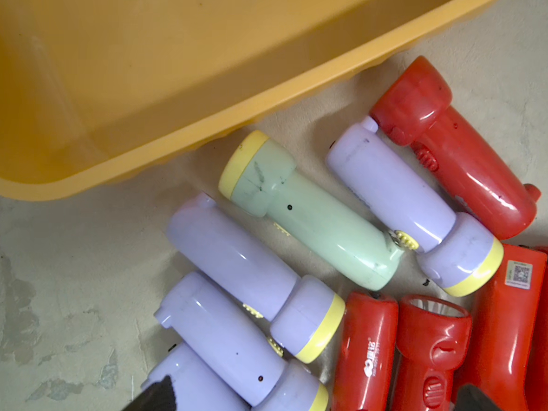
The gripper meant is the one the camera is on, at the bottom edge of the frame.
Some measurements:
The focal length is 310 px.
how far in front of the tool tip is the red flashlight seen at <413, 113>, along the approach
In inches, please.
5.2 inches.
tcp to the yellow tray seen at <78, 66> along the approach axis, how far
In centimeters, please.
17.4 centimeters.
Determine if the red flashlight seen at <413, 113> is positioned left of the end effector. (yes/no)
No.
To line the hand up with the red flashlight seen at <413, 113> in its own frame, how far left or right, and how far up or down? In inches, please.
Right 2.2 inches / up 2.4 inches.
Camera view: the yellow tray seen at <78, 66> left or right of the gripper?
Left.
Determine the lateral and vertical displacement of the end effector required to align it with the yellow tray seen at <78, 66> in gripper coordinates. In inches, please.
Left 6.4 inches / up 3.3 inches.
